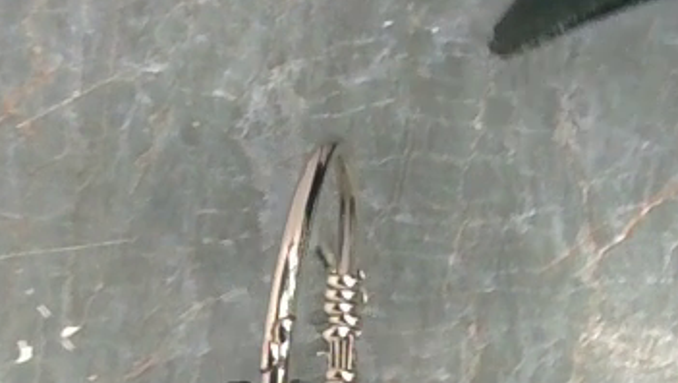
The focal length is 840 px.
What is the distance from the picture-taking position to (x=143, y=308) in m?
0.40

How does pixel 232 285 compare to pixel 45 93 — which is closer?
pixel 232 285

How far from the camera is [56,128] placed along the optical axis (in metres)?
0.44

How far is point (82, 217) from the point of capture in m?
0.42

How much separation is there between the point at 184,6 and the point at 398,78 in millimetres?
122

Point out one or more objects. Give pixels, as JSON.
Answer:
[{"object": "thin round silver wire keyring", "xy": [288, 273]}]

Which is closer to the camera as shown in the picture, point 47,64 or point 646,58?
point 646,58

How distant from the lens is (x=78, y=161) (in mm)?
429

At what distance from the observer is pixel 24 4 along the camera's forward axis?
18.27 inches

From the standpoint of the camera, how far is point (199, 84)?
438 mm

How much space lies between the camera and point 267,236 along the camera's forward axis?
1.335 feet

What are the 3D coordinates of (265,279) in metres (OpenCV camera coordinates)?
(-0.036, 0.043, 0.400)

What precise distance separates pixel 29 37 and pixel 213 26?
0.10 meters

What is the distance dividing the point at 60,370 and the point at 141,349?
0.138 feet

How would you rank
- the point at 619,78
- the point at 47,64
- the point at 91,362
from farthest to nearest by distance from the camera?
the point at 47,64 → the point at 619,78 → the point at 91,362

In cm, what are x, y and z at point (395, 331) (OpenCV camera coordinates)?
(2.6, 6.5, 38.6)

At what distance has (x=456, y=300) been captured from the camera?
0.39m

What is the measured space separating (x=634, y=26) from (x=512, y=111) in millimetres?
73
